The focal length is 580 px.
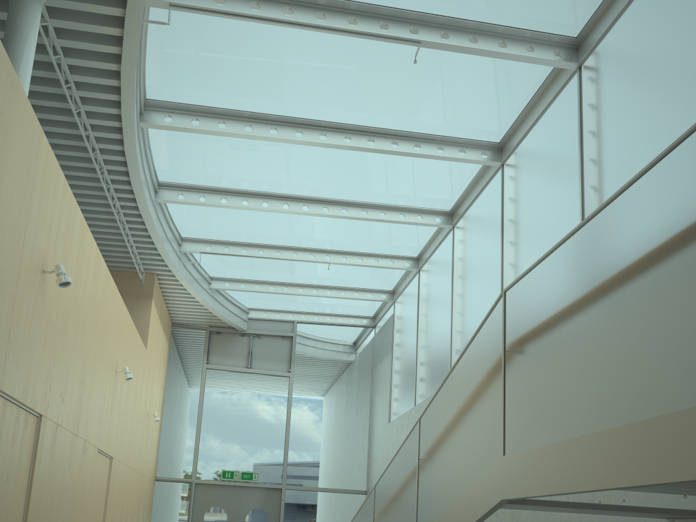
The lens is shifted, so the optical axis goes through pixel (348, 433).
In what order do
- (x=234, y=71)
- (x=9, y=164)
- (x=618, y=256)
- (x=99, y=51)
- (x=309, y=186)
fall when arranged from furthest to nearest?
(x=309, y=186) > (x=234, y=71) > (x=99, y=51) > (x=9, y=164) > (x=618, y=256)

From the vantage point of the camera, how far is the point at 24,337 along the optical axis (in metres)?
4.42

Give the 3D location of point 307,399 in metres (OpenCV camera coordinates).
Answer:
(-0.94, -0.79, 13.49)

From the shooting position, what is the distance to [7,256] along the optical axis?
399cm

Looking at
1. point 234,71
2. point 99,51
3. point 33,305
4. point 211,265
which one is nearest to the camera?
point 33,305

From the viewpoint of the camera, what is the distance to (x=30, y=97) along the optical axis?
5815mm

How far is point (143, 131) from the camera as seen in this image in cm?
692

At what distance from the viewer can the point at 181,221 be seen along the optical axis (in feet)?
30.7

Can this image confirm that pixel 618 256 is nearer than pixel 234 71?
Yes

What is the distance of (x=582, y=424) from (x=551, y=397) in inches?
12.3

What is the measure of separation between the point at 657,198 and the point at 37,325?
14.6 ft

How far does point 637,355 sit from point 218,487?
1141 centimetres

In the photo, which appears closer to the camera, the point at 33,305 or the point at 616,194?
the point at 616,194

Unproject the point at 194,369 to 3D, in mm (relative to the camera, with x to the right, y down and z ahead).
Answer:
(-3488, -1460, 13082)

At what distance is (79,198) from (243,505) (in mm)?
7117

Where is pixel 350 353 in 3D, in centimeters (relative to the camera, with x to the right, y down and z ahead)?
(6, -194, 1388)

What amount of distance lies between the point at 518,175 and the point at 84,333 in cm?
534

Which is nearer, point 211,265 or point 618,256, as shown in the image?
point 618,256

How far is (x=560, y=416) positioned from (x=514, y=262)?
186 inches

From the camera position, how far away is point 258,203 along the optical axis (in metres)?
8.55

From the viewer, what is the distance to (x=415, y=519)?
4.74 metres

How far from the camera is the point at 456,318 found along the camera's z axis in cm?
867

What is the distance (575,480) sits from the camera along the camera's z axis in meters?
2.55
